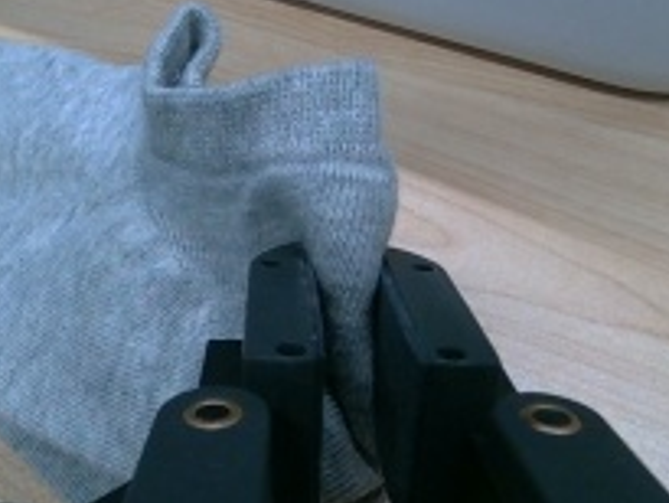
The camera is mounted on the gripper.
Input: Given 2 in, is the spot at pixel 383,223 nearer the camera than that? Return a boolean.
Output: False
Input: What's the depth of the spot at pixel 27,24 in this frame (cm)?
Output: 21.5 cm
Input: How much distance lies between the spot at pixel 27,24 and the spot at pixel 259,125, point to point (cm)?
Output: 15.1 cm
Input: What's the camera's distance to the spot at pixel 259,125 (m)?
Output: 0.101 m
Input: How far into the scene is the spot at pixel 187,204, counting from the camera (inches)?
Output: 4.4 in
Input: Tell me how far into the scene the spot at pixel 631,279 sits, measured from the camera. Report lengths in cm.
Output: 14.3 cm
